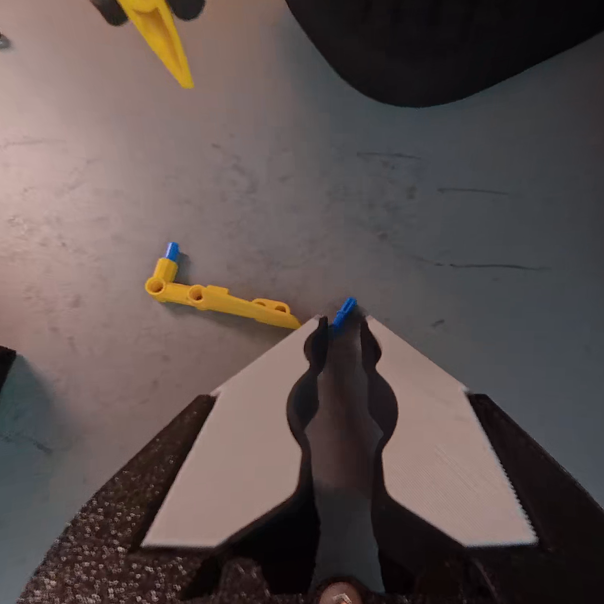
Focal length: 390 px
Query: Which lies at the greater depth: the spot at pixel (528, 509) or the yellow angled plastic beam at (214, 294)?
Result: yellow angled plastic beam at (214, 294)
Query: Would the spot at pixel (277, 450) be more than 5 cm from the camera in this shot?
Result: Yes.
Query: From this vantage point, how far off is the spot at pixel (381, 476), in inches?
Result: 2.8
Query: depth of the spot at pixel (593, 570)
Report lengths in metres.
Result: 0.049
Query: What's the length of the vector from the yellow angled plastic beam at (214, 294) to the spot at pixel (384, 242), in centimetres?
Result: 7.4
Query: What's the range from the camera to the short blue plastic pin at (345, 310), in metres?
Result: 0.155
